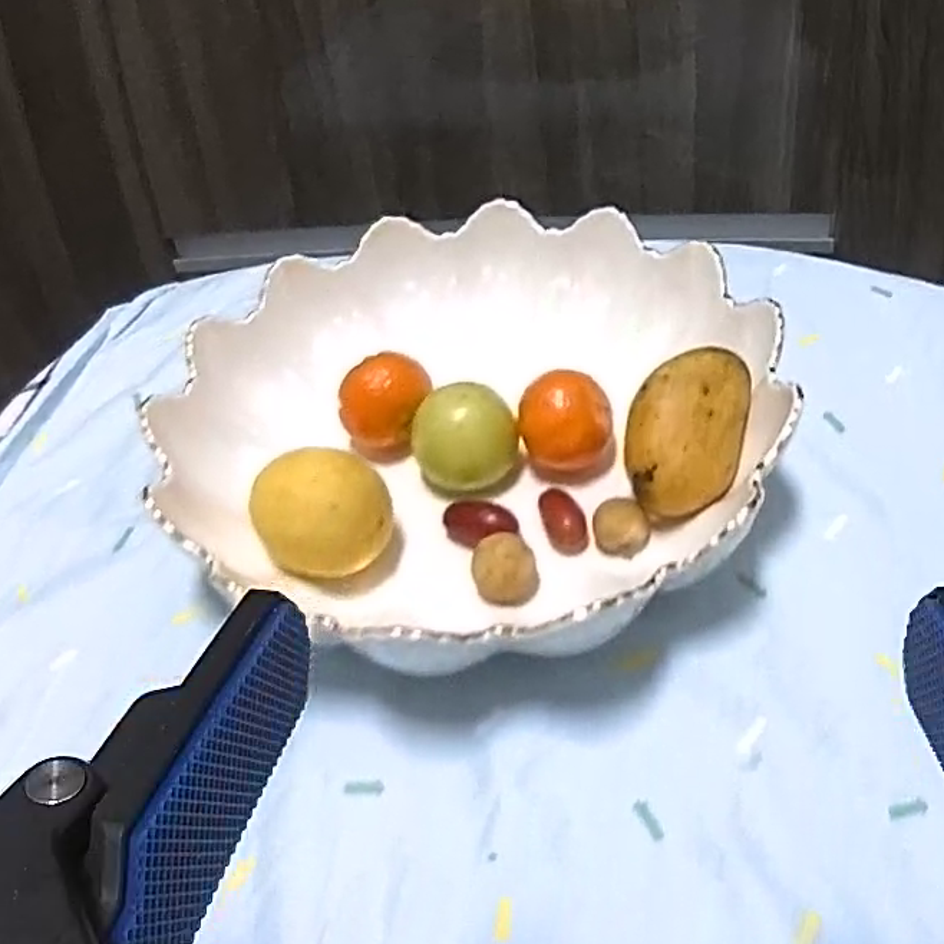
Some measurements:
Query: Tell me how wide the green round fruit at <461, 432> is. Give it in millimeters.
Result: 46 millimeters
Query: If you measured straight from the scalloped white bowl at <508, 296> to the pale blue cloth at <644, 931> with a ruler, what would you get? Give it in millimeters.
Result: 325 millimeters
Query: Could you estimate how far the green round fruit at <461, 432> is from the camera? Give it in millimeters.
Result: 373 millimeters
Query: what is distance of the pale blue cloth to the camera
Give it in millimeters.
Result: 233 millimeters
